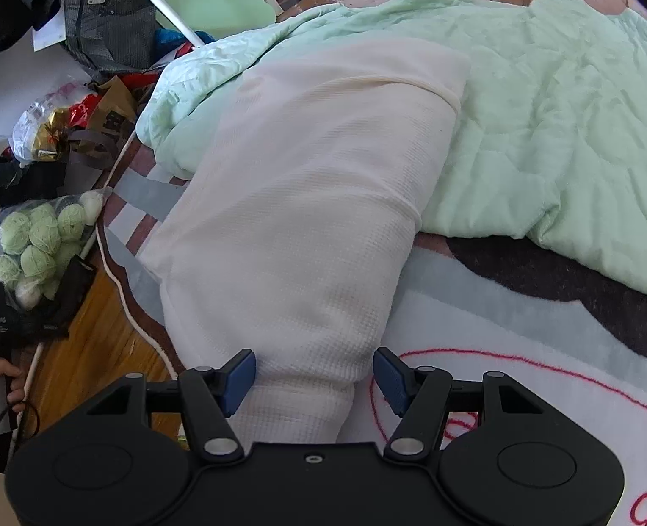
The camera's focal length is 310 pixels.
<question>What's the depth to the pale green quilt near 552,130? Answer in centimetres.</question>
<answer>about 17.1 cm</answer>
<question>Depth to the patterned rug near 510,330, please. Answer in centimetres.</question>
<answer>about 15.5 cm</answer>
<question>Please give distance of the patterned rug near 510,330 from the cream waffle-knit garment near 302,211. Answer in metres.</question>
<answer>about 0.145 m</answer>
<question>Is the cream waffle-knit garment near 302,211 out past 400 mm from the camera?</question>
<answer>nope</answer>
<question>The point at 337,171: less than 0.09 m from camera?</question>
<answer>nope</answer>
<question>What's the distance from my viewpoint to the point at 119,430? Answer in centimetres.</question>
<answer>about 5.1 cm</answer>
